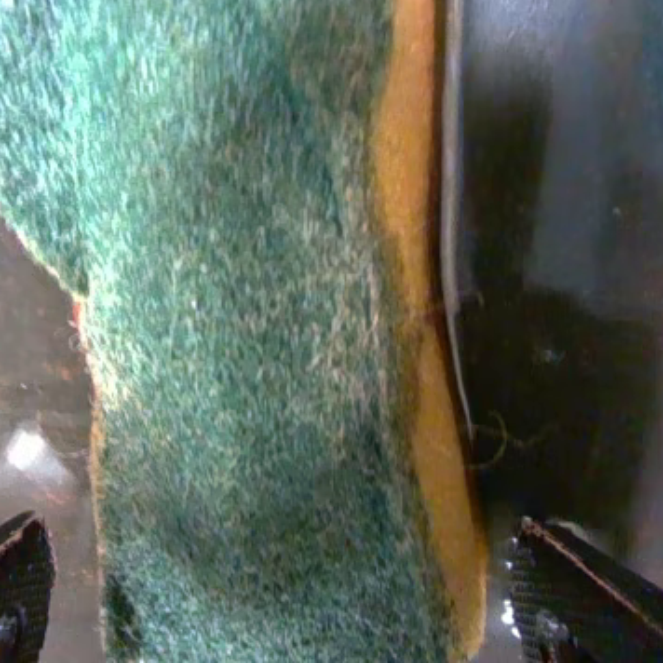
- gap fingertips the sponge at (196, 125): 6.4 centimeters
